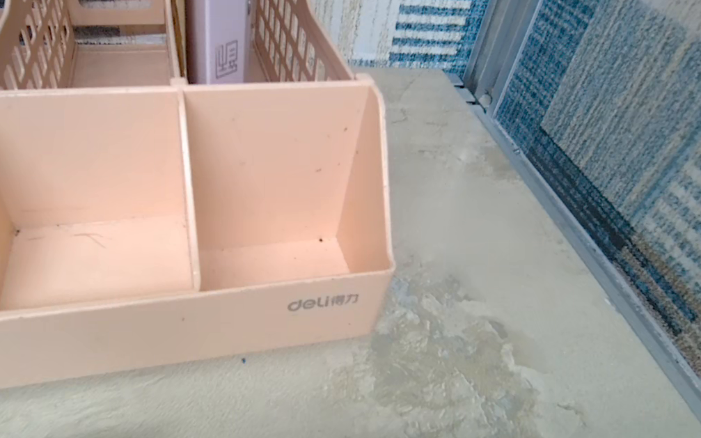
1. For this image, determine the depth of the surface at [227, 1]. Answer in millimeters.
The depth is 181 millimeters.
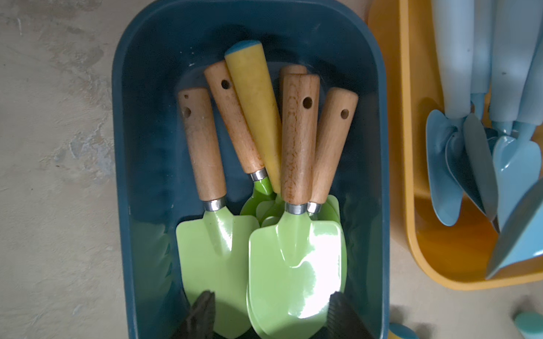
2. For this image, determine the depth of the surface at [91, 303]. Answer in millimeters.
The depth is 207 millimeters.
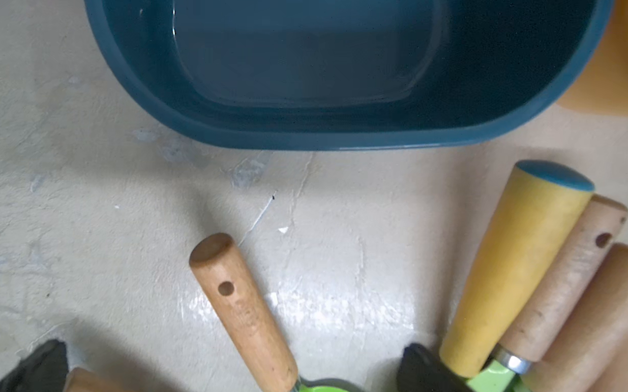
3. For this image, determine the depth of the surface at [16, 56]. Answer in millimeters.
The depth is 136 millimeters.
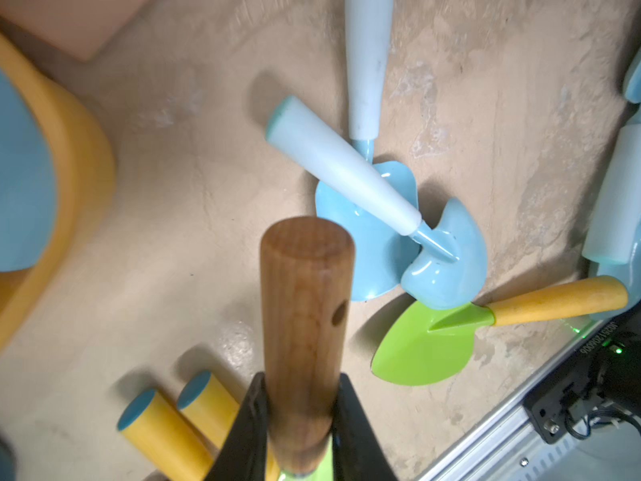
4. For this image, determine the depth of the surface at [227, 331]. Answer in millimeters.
The depth is 173 millimeters.
